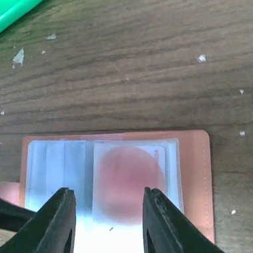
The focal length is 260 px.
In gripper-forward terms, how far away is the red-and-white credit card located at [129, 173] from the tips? 0.078m
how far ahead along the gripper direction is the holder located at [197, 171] 0.066m
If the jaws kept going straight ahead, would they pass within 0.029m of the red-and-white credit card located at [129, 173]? no
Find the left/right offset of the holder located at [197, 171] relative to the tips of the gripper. right by 0.058m
